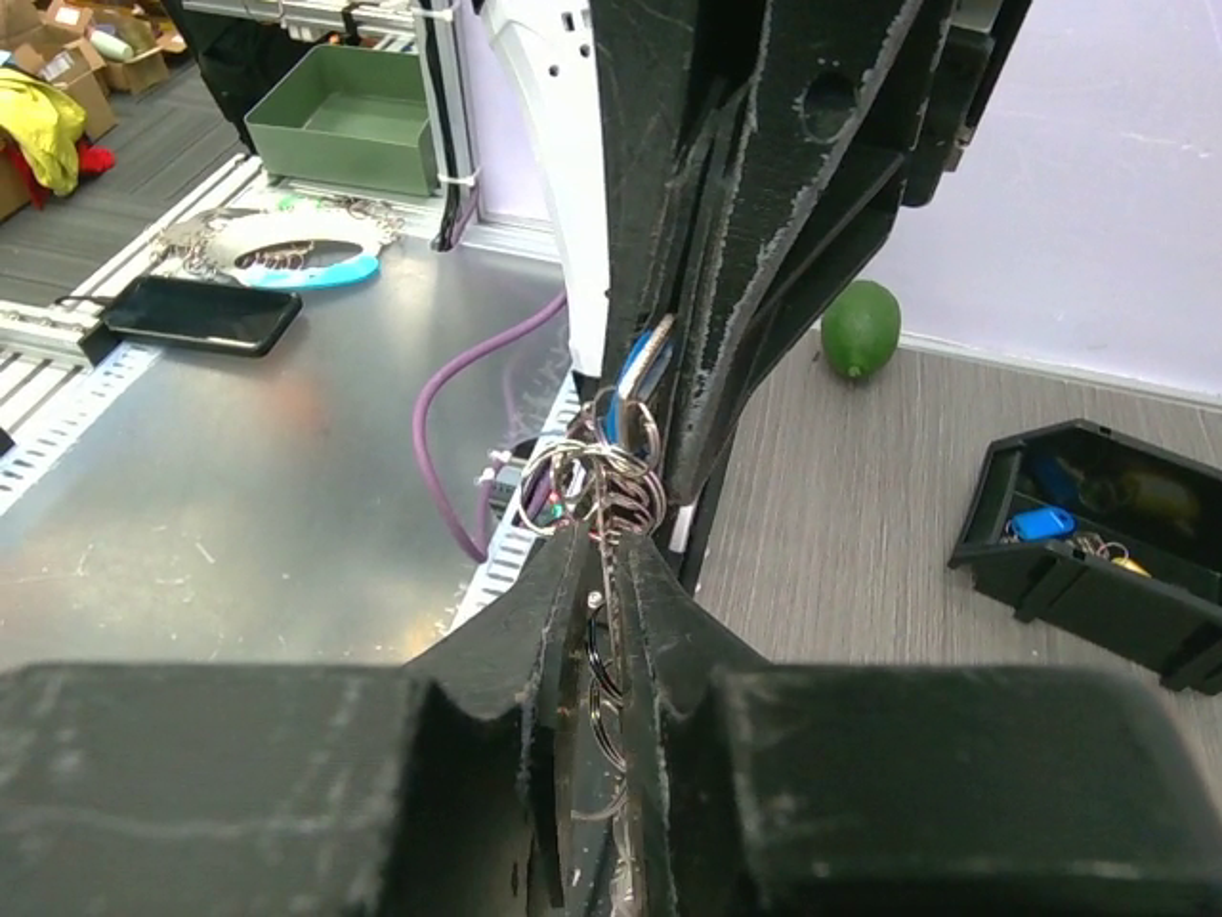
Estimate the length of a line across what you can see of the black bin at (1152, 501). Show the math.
True size ~ 13.0 cm
Edges: (1079, 635), (1151, 446)
Apparent size = sqrt((1151 - 1079)**2 + (635 - 446)**2) = 202 px
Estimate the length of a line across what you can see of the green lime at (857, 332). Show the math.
True size ~ 7.3 cm
Edges: (828, 362), (894, 296)
Apparent size = sqrt((894 - 828)**2 + (362 - 296)**2) = 93 px
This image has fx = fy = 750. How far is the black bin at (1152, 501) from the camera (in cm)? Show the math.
Distance = focal length * true size / apparent size = 750 * 13.0 / 202 = 48.3 cm
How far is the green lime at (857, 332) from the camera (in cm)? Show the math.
Distance = focal length * true size / apparent size = 750 * 7.3 / 93 = 58.9 cm
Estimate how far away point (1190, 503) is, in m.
0.48
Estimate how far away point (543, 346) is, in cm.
63.7
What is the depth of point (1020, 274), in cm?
65.1
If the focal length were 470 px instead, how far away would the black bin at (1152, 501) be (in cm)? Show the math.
Distance = focal length * true size / apparent size = 470 * 13.0 / 202 = 30.2 cm
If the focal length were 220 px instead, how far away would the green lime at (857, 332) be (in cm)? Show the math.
Distance = focal length * true size / apparent size = 220 * 7.3 / 93 = 17.3 cm
